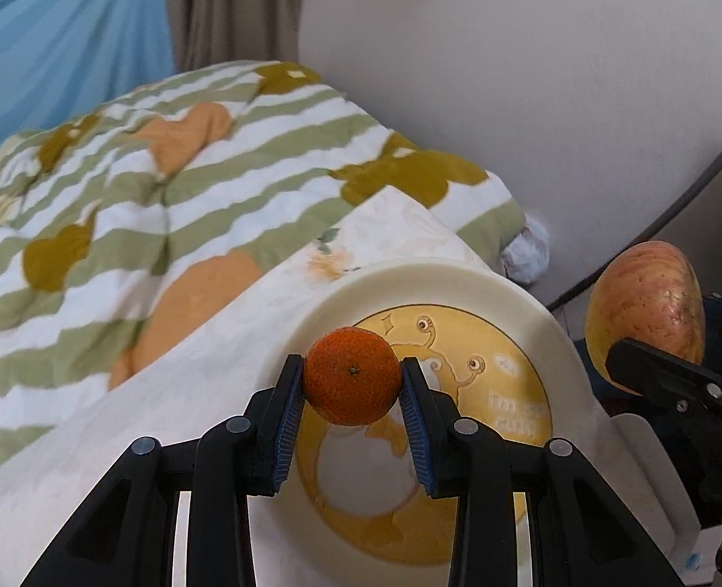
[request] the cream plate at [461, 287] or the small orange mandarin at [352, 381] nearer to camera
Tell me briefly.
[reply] Closer: the small orange mandarin
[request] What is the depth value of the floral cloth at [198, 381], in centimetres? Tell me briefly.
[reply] 17.2 centimetres or so.
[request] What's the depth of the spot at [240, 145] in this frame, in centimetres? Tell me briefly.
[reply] Approximately 56.6 centimetres.
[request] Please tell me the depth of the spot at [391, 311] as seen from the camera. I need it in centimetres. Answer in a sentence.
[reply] Its depth is about 20.2 centimetres.
